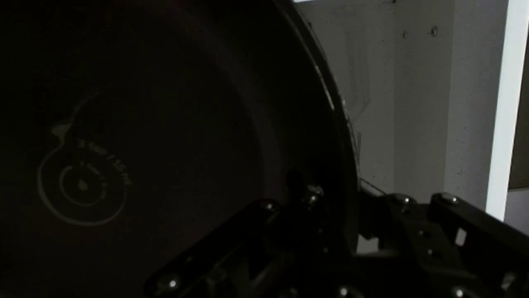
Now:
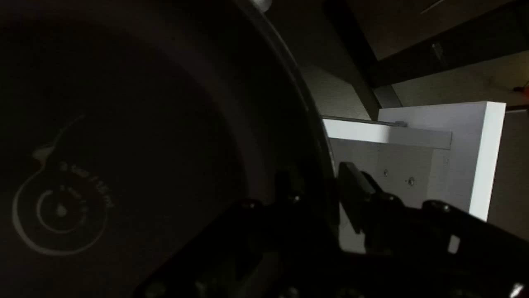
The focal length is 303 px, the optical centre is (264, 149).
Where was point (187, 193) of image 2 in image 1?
[178, 78]
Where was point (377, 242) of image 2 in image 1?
on the gripper
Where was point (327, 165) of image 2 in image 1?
moved
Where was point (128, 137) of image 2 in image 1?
[97, 29]
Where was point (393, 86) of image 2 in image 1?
out of view
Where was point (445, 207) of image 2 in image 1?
on the gripper
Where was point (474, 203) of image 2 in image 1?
[508, 30]
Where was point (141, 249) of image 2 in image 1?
[151, 146]
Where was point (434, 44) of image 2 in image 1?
out of view
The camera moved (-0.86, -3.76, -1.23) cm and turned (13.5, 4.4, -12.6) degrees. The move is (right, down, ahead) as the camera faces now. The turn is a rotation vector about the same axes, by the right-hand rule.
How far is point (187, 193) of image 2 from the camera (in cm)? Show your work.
In image 1: (178, 78)
Lens distortion: small
Corrected for the turn = (178, 78) rotated by (-13.5, -4.4, 12.6) degrees = (166, 130)
Parallax in y = 130 - 193 = -63 px
Pixels from centre = 130 - 149 = -19 px
Depth = (focal length * move down - pixels from centre * move ahead) / parallax = (303 * (-3.76) - (-19) * (-1.23)) / (-63) = (-1139.28 - 23.37) / (-63) = -1162.65 / (-63) = 18.5 cm
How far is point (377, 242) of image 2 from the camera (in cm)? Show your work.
In image 1: it moves with the camera, so can't triangulate
Depth ~ 12.6 cm
